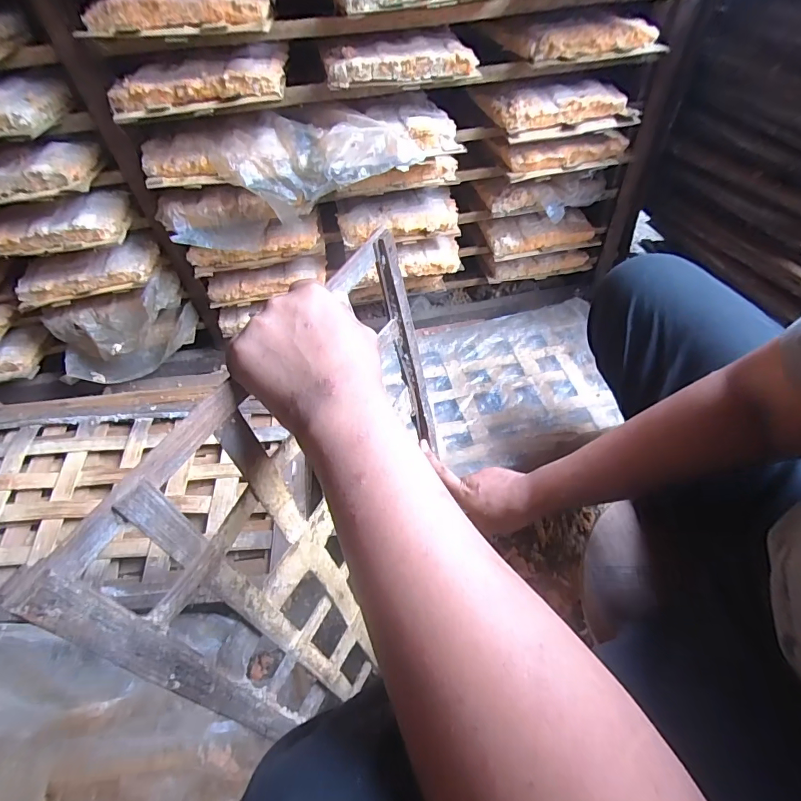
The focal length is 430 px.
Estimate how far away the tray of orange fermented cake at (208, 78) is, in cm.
61.1
